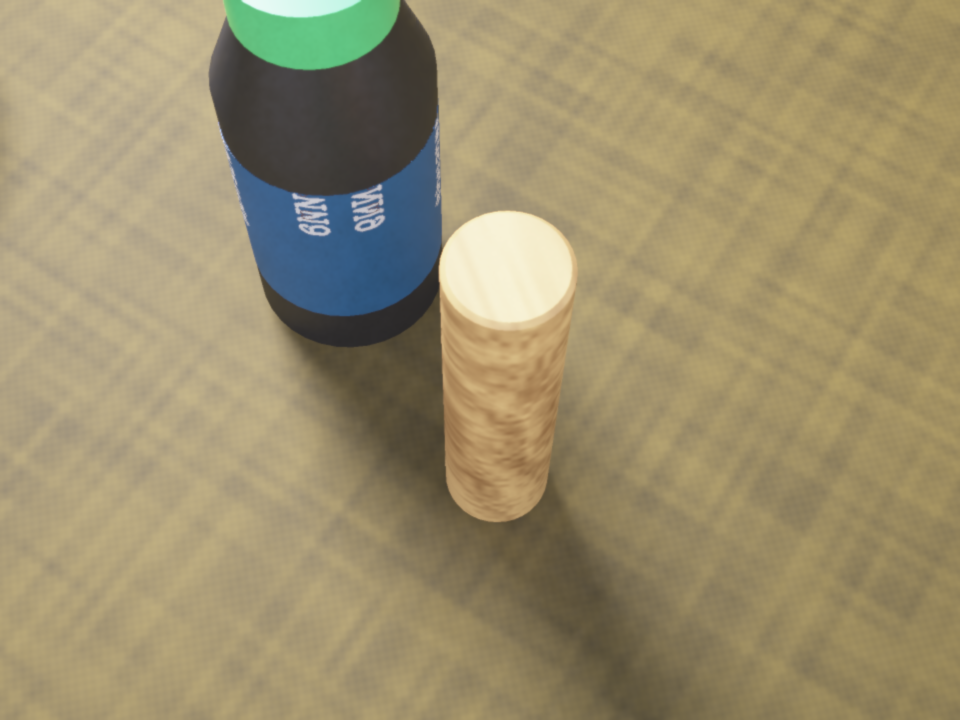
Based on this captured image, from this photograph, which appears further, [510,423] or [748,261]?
[748,261]

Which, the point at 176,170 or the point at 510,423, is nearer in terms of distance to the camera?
the point at 510,423

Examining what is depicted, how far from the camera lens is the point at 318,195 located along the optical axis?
249 mm

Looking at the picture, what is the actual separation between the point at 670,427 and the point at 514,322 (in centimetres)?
9.8

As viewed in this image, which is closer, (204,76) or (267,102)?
(267,102)

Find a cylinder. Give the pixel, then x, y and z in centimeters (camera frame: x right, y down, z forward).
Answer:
[503,358], at (0.4, 0.0, 21.6)

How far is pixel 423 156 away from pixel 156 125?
0.103 m

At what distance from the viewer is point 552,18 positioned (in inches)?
13.65

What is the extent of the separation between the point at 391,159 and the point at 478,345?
0.050m

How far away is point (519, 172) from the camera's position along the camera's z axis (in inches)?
12.80

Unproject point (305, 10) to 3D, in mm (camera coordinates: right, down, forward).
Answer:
(-28, -56, 215)

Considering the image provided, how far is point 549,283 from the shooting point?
21.0cm

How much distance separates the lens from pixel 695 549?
28.3 centimetres

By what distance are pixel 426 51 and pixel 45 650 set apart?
5.56 inches

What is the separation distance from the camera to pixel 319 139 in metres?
0.236

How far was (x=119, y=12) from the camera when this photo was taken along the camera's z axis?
13.62 inches

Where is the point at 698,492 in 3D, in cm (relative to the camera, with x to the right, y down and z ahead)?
(4.7, 2.8, 28.9)

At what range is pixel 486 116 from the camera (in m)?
0.333
